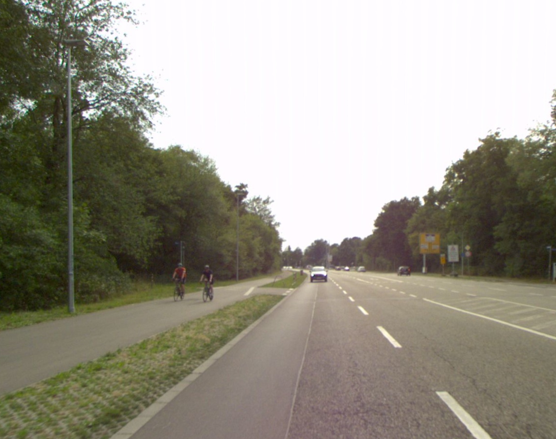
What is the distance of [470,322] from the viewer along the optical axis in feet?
39.0

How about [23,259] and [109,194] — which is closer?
[23,259]

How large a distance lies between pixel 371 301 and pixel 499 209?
111 feet

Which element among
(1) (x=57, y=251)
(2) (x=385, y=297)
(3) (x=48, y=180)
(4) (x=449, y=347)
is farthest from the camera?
(3) (x=48, y=180)

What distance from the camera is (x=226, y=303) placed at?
66.2 ft

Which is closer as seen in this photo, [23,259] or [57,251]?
[23,259]

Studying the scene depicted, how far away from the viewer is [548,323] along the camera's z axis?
11.2 m

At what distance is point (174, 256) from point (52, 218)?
23.7 meters

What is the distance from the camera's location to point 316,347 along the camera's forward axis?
354 inches

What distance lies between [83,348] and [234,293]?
17843 mm

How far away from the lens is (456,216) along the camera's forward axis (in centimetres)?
5606

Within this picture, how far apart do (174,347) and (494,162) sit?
4690 cm

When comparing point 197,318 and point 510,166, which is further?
point 510,166

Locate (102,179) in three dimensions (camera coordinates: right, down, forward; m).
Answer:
(-9.07, -1.94, 25.06)

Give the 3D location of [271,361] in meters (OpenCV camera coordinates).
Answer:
(-0.09, 2.57, 7.86)

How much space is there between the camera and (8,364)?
8.03 m

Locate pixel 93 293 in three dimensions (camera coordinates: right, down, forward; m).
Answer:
(-7.11, 2.97, 18.11)

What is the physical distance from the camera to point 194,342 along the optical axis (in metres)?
9.92

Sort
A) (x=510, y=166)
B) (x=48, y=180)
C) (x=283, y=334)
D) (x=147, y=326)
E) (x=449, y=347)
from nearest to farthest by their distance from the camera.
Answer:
(x=449, y=347)
(x=283, y=334)
(x=147, y=326)
(x=48, y=180)
(x=510, y=166)

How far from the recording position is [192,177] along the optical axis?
43.9 metres

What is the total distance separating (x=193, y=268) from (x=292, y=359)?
108 feet

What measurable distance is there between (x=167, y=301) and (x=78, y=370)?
1372 centimetres

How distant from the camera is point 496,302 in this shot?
17910 millimetres
